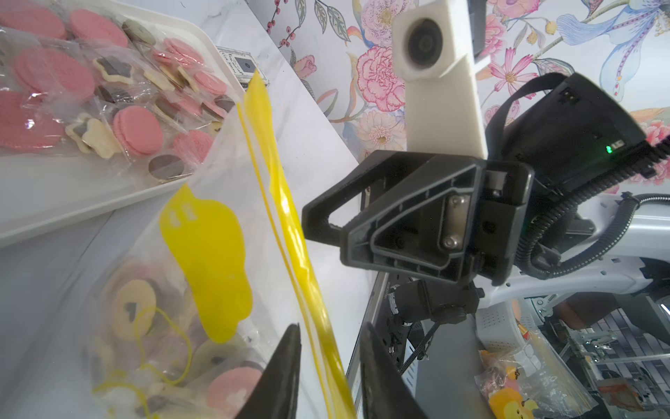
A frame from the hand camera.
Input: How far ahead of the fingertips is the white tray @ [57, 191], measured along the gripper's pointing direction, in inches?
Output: Roughly 4.1 in
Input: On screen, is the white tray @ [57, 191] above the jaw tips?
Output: Yes
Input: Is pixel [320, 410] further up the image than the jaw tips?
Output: No
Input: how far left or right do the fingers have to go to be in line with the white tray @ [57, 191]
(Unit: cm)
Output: Left by 21.4 cm
